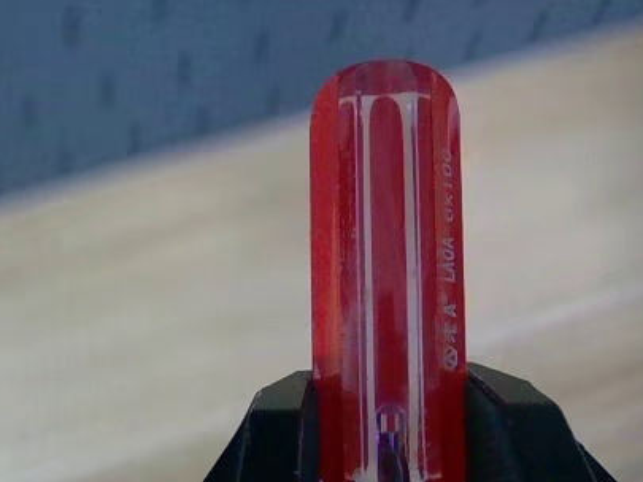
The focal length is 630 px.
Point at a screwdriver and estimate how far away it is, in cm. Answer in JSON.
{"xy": [385, 132], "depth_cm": 9.3}
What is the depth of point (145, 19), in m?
0.187
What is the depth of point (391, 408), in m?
0.092
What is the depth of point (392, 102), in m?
0.094
